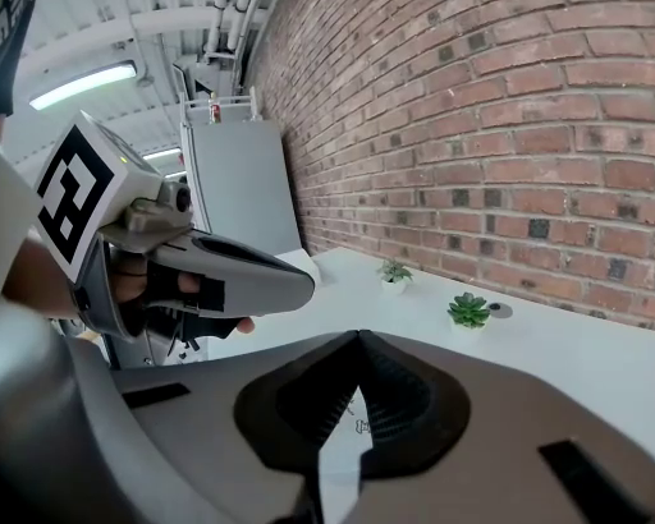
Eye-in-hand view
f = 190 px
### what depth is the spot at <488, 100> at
It's roughly 22.7 cm from the lens.

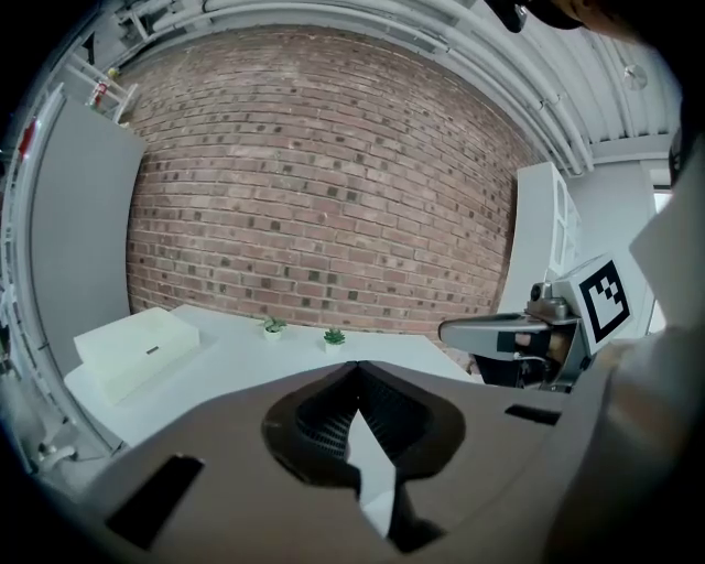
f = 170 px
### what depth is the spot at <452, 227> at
It's roughly 77.5 cm from the lens.

